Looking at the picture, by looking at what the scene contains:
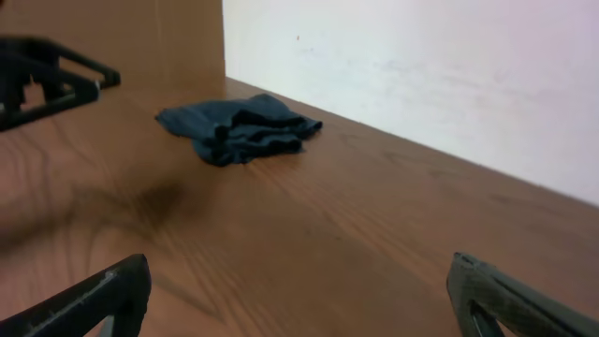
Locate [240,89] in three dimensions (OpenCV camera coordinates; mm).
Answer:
(-177, -243, 946)

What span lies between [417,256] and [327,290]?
0.121 meters

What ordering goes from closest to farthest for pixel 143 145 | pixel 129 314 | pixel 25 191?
pixel 129 314, pixel 25 191, pixel 143 145

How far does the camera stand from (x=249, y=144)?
1.687ft

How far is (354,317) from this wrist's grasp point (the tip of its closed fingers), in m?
0.216

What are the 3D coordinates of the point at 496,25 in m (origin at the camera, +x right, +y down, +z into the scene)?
(0.326, -0.231, 0.491)

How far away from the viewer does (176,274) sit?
0.310 metres

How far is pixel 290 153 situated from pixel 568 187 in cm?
46.2

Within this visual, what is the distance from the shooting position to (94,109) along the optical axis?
72.9cm

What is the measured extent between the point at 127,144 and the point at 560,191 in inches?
29.79

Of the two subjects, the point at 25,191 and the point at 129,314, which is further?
the point at 25,191

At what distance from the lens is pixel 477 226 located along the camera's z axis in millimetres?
404

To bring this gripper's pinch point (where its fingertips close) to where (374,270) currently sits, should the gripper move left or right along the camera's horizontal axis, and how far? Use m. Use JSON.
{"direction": "right", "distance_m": 0.085}

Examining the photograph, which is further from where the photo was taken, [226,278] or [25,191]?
[25,191]

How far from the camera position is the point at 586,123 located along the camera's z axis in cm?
44.9

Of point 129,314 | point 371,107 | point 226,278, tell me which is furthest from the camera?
point 371,107

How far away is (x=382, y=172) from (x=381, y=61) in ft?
0.890

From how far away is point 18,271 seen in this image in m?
0.304

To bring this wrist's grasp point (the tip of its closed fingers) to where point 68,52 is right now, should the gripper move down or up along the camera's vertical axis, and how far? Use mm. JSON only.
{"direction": "up", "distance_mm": 148}

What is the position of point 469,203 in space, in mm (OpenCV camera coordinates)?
(257, 54, 450)

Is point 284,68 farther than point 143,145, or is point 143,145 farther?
point 284,68

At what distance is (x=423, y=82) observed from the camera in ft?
1.960

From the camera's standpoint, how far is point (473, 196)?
1.539 feet

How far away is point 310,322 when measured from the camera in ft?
0.890

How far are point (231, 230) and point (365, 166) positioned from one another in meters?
0.271

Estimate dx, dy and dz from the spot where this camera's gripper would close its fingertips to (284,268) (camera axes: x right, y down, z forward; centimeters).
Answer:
(-1.2, 7.4, 23.1)

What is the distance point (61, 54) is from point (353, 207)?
0.378m
